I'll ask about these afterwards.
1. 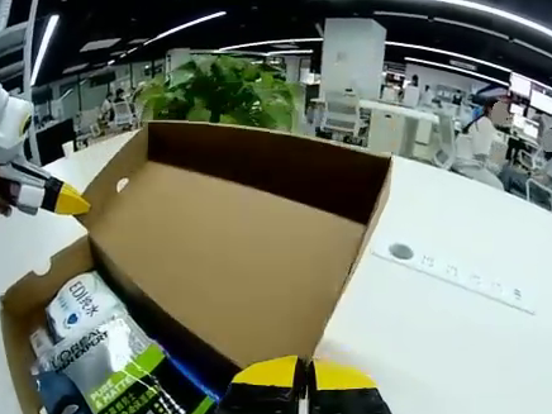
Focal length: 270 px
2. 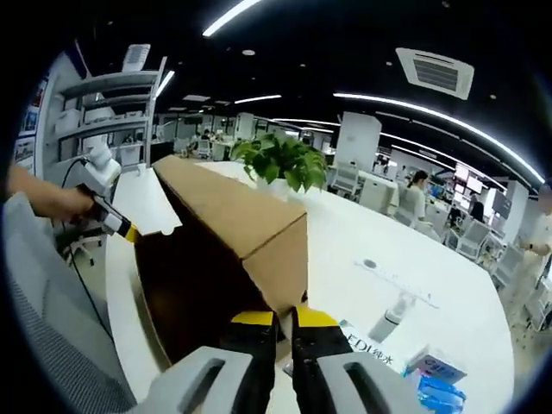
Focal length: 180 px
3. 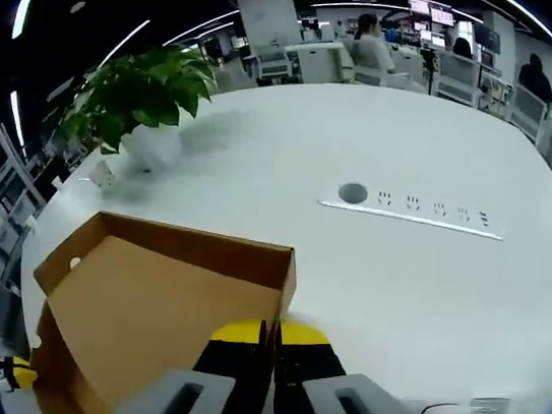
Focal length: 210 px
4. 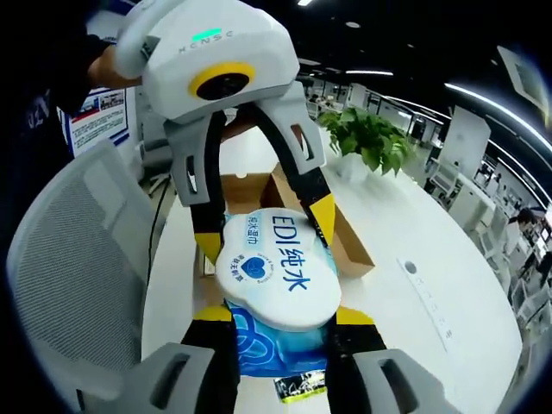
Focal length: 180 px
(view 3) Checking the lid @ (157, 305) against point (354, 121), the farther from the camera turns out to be point (354, 121).
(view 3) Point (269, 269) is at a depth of 15.0 centimetres.
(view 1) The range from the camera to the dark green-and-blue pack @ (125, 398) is 12.7 centimetres.
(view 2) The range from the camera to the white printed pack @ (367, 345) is 18.0 centimetres.
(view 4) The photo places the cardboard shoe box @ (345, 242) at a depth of 39.4 centimetres.
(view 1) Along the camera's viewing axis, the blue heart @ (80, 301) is 20.8 centimetres out.
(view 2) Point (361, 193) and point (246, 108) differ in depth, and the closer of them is point (361, 193).
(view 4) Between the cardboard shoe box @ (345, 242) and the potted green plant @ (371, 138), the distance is 40.3 centimetres.
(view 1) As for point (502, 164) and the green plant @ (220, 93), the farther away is point (502, 164).
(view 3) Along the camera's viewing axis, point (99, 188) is 53.3 centimetres out.
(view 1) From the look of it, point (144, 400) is 12.9 centimetres from the camera.
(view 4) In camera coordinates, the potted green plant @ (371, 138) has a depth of 54.0 centimetres.
